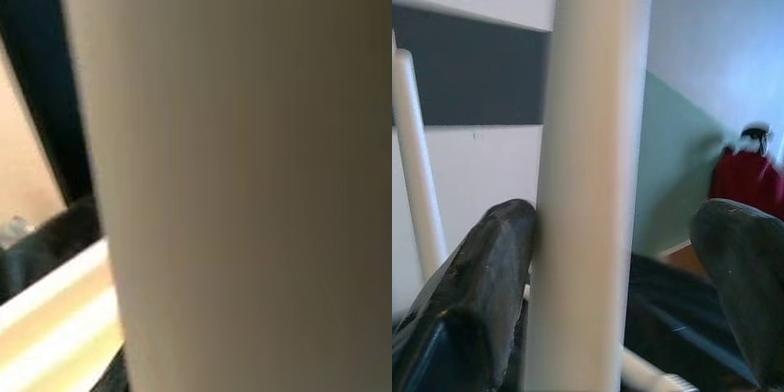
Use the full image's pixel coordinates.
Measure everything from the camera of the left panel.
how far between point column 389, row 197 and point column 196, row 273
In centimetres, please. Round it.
2
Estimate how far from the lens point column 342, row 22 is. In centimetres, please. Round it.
4
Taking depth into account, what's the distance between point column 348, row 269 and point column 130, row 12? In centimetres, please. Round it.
3
